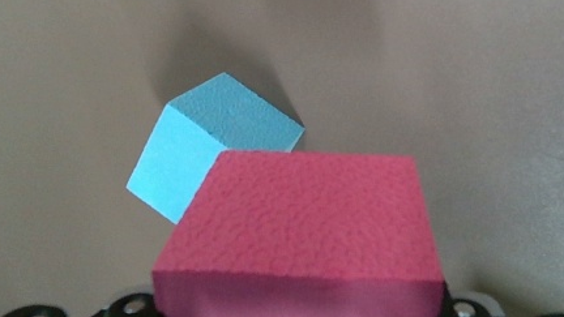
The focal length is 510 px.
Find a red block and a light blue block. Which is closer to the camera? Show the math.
Red block: pixel (298, 271), depth ≈ 10.4 cm
Light blue block: pixel (219, 115), depth ≈ 26.1 cm
Compare the depths: 10.4 < 26.1
Answer: red block
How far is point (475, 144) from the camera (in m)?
0.27
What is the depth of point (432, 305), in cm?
10.5
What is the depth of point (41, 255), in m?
0.40
